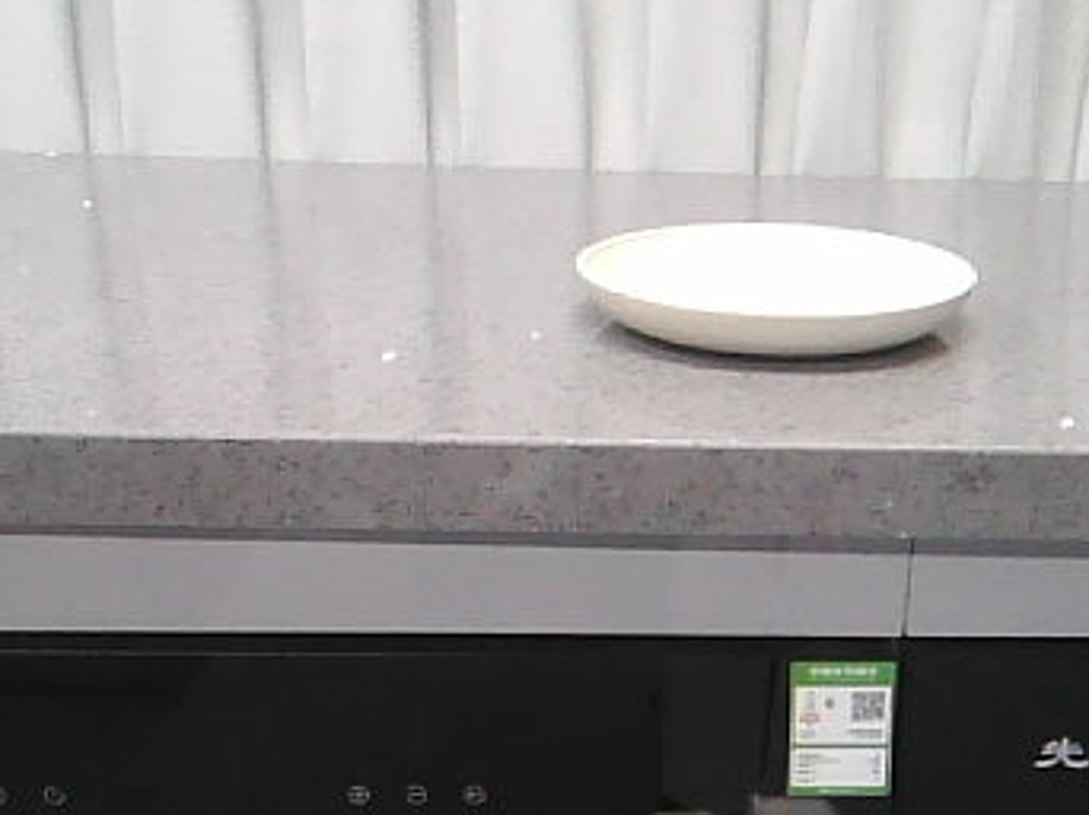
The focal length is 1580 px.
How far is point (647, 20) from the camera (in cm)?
116.6
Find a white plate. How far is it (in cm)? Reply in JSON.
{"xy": [874, 278], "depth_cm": 82.8}
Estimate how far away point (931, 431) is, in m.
0.635
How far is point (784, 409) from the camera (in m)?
0.656
